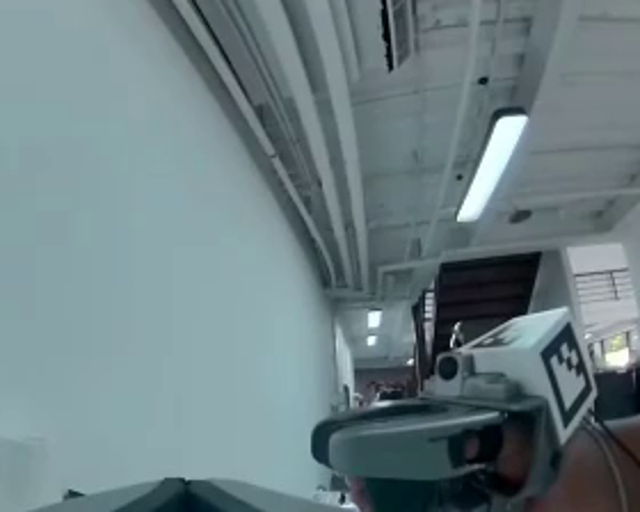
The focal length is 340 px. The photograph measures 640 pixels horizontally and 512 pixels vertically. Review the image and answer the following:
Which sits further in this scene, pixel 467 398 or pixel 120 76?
pixel 120 76

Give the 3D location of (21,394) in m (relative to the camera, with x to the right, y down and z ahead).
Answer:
(-0.398, 0.186, 0.325)

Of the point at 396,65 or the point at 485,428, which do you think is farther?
the point at 396,65

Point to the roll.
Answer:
[10, 478]

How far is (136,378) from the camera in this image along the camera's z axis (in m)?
0.60

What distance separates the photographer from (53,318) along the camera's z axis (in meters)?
0.42

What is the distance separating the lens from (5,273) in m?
0.34

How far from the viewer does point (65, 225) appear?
0.48m

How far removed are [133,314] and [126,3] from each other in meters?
0.92

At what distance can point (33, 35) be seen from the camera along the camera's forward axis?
0.45 meters

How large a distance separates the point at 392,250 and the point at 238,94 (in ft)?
9.85

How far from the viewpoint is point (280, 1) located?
46.52 inches

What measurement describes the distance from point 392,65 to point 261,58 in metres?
0.61

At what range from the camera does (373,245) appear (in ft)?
13.36

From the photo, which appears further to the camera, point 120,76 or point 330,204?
point 330,204

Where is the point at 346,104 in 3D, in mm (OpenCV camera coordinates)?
(155, -741, 1744)

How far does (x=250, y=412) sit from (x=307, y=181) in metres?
1.67

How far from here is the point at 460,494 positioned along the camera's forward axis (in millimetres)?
194
